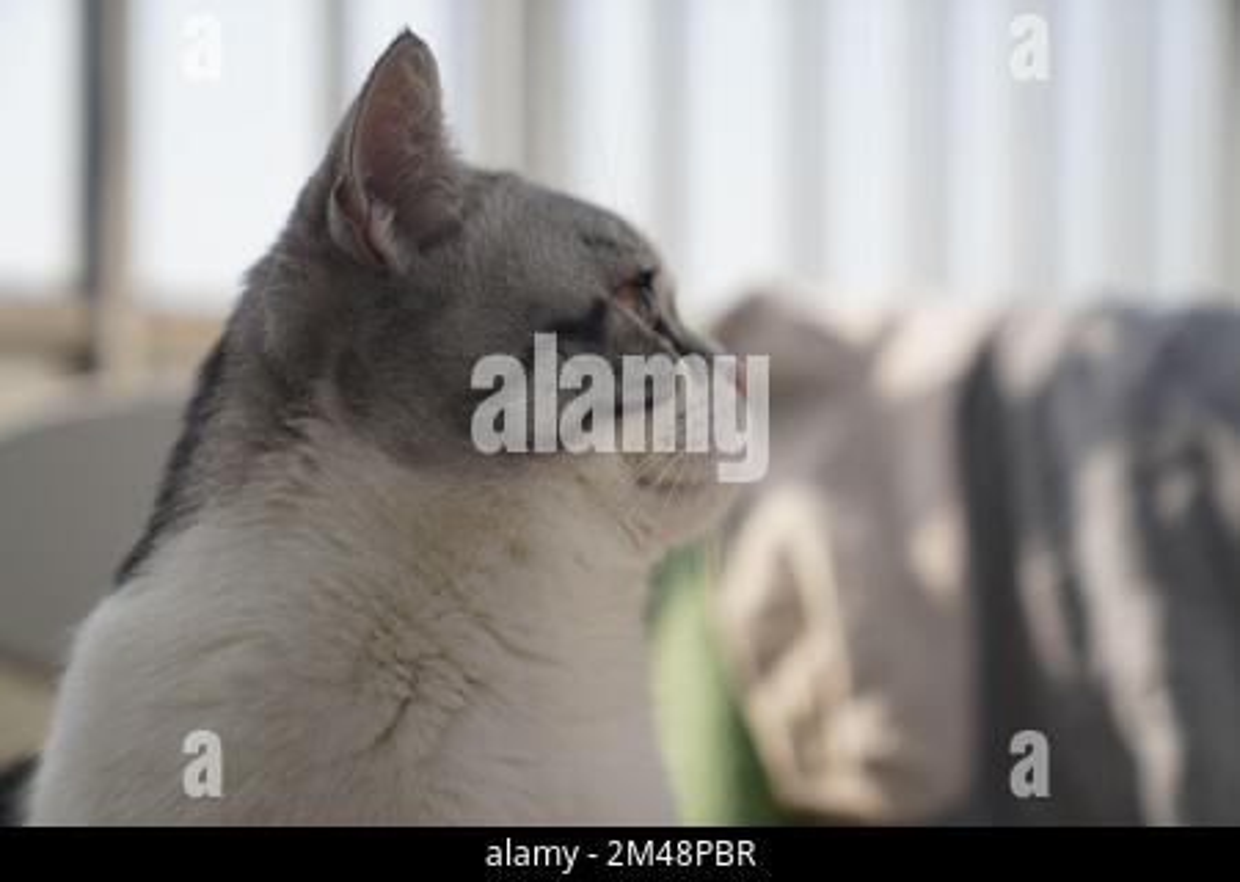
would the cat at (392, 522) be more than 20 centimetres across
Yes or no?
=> no
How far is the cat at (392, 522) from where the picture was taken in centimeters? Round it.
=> about 51 centimetres
